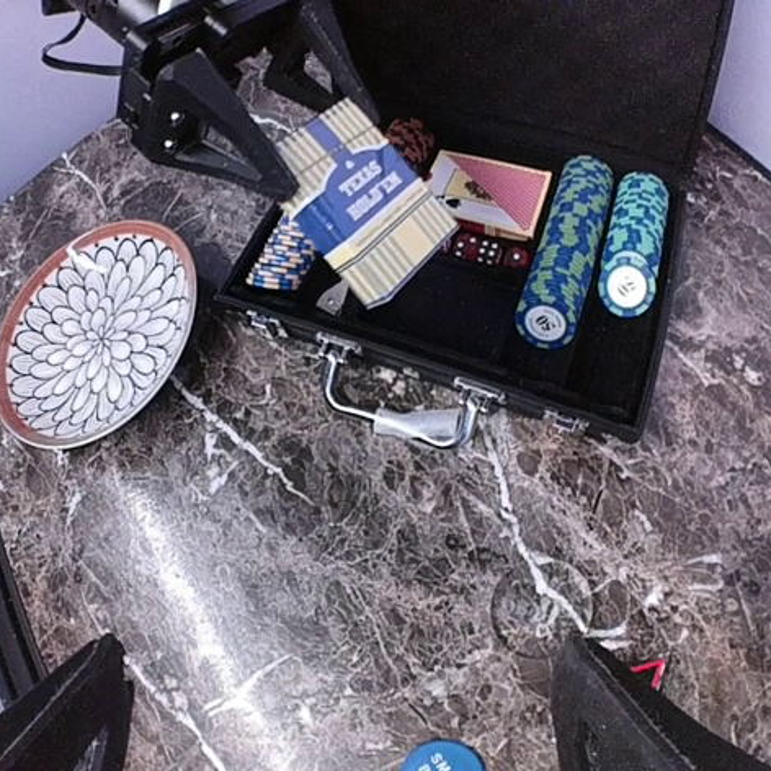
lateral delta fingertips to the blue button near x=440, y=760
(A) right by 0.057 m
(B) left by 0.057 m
A
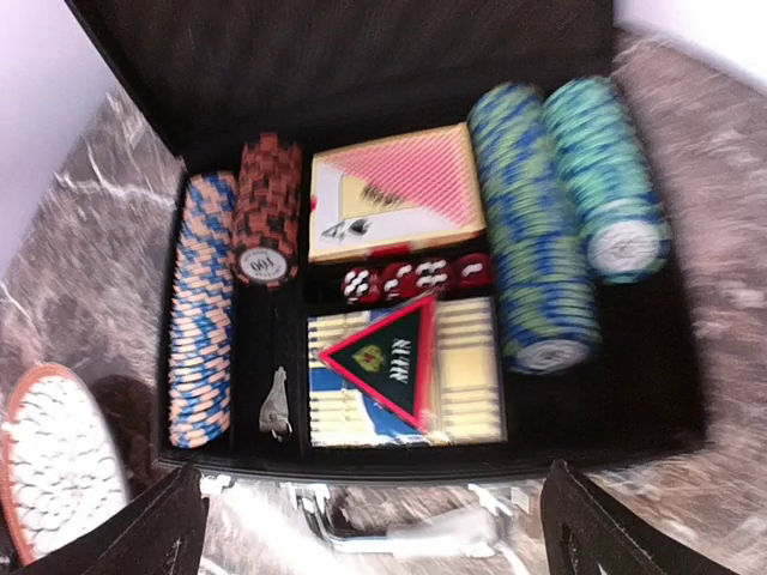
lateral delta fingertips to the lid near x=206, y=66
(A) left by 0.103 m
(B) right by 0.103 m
A
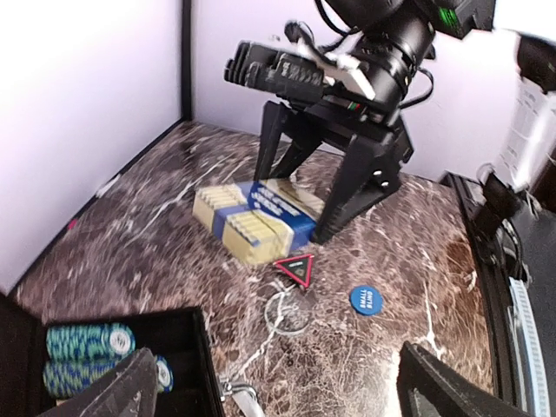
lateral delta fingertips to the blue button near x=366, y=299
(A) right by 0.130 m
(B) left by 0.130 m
A
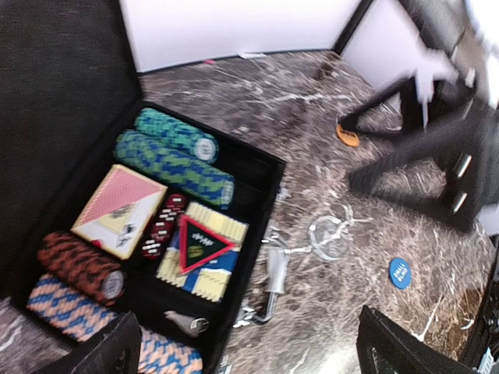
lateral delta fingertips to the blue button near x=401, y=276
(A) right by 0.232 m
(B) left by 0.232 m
A
